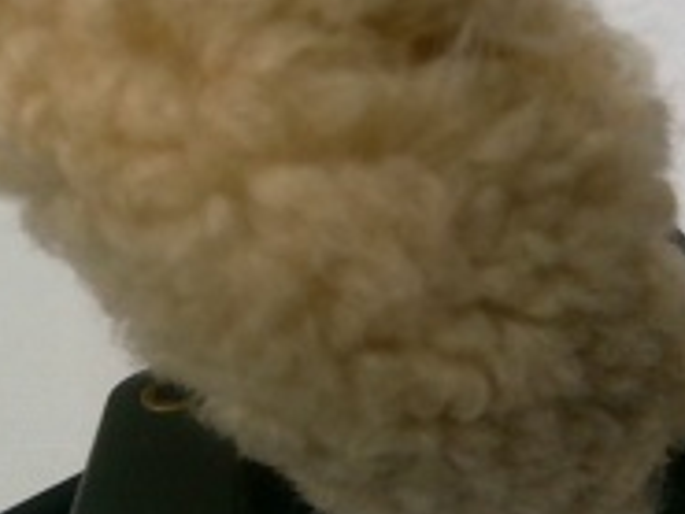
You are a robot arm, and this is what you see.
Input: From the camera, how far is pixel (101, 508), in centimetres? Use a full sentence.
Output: The range from the camera to pixel (101, 508) is 6.4 cm.
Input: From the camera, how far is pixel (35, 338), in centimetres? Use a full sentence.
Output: The range from the camera to pixel (35, 338) is 19.0 cm.
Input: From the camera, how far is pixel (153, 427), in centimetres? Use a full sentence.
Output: The range from the camera to pixel (153, 427) is 7.4 cm.
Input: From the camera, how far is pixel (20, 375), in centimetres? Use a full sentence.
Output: The range from the camera to pixel (20, 375) is 18.6 cm.
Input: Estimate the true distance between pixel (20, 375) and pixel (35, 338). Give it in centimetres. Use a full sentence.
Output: Pixel (20, 375) and pixel (35, 338) sit about 0.9 cm from each other.
